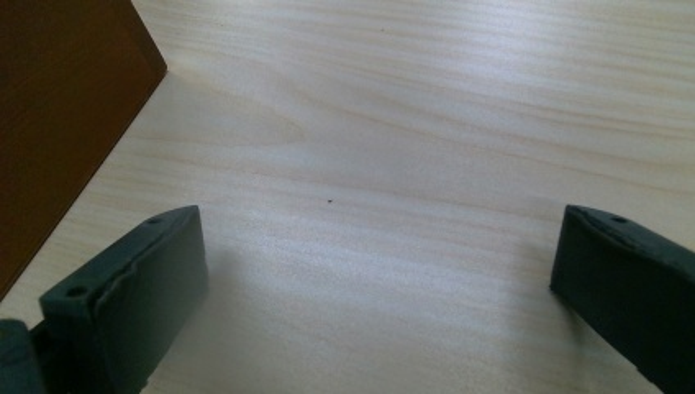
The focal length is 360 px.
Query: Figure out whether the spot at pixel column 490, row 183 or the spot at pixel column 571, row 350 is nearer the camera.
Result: the spot at pixel column 571, row 350
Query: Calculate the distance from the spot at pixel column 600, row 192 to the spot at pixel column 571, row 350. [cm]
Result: 5.0 cm
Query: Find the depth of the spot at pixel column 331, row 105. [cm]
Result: 12.6 cm
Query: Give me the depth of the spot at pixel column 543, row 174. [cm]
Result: 11.4 cm
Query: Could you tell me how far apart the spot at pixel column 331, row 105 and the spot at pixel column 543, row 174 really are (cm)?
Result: 7.4 cm
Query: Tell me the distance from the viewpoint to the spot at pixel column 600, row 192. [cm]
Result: 11.0 cm
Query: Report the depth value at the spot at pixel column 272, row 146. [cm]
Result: 11.8 cm
